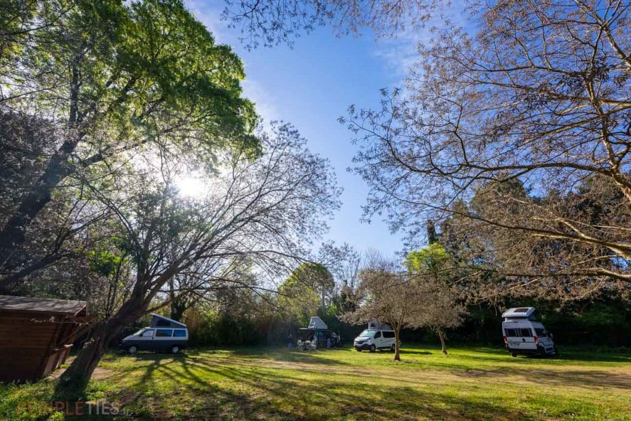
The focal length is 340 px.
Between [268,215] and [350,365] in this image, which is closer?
[268,215]

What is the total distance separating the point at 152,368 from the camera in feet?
45.2

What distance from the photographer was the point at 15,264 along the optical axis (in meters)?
6.75

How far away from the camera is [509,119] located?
532 cm

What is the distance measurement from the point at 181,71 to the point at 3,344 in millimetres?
9156

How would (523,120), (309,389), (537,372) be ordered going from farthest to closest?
(537,372)
(309,389)
(523,120)

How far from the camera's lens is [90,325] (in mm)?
10289

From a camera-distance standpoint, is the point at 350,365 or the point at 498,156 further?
the point at 350,365

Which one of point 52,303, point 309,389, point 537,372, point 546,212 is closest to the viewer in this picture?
point 546,212

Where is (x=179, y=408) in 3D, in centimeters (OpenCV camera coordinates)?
(-277, 404, 689)

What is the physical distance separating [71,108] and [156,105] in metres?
2.81

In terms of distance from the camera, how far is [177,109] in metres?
9.48

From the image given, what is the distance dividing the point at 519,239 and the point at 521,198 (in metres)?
1.15

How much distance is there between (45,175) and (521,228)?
27.6ft

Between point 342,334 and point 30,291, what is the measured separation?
28812 mm

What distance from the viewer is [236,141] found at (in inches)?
408

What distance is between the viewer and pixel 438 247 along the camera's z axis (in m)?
8.55

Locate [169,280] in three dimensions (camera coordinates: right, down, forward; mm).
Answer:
(-4450, 2145, 10320)

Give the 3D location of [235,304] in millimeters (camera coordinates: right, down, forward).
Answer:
(-2279, 2684, 9695)

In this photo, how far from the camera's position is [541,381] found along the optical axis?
1116cm

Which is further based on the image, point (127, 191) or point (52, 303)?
point (52, 303)

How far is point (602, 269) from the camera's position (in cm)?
687

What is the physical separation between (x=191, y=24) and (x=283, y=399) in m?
10.7
